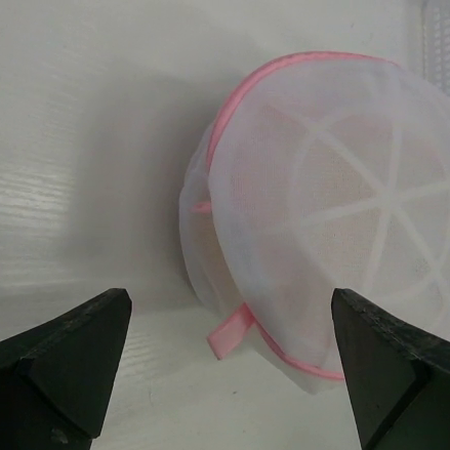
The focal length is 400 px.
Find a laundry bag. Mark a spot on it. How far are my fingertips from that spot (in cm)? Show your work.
Where the fingertips would meet: at (230, 295), depth ≈ 14.9 cm
Laundry bag: at (337, 173), depth ≈ 16.8 cm
Forward = object depth − fingertip depth = 16.8 − 14.9 = 1.9 cm
Right of the fingertips ≈ 4.4 cm
Down from the fingertips ≈ -4.9 cm
Straight-line distance = √(forward² + right² + down²) = √(1.9² + 4.4² + (-4.9)²) = 6.9 cm
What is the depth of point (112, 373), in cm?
13.2
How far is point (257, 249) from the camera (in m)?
0.160
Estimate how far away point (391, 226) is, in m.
0.175
